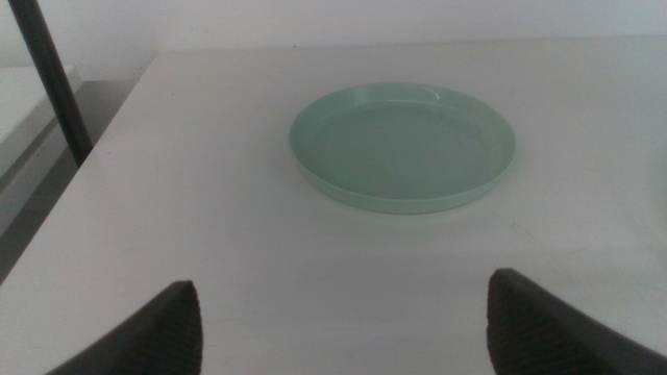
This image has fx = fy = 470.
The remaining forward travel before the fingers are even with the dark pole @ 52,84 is 286 mm.
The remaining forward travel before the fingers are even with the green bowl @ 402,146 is 299 mm.
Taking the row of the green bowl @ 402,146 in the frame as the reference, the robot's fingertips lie below it.
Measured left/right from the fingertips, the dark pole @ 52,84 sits 230 mm to the left.
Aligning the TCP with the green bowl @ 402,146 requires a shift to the right.
